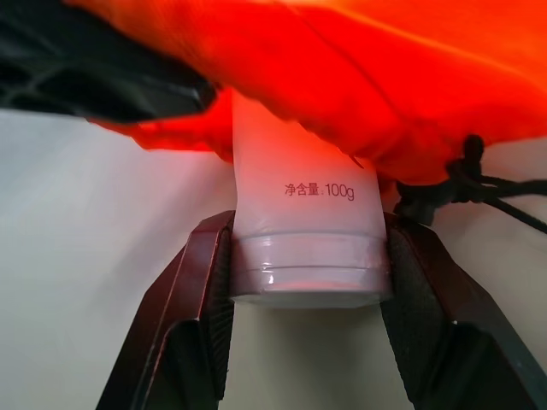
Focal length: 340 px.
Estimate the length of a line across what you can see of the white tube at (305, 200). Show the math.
Actual size ≈ 3.5 cm
Edges: (237, 200), (380, 201)
Size in pixels = √((380 - 237)² + (201 - 200)²) = 143 px
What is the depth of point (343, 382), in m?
0.083
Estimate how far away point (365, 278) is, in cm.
7.2
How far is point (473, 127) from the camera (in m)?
0.067
